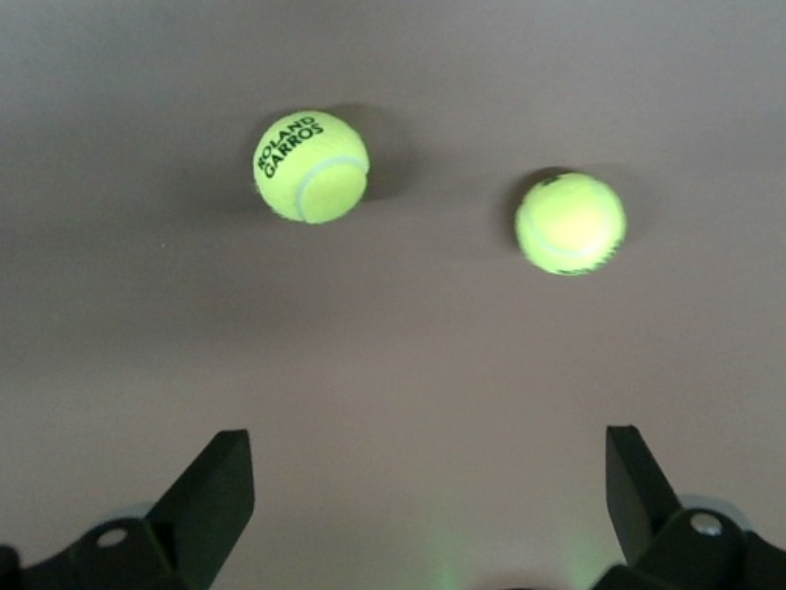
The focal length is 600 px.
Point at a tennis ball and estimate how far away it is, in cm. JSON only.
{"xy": [312, 158], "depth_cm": 33.9}
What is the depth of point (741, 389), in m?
0.498
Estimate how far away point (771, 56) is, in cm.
38.2
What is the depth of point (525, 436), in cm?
51.1
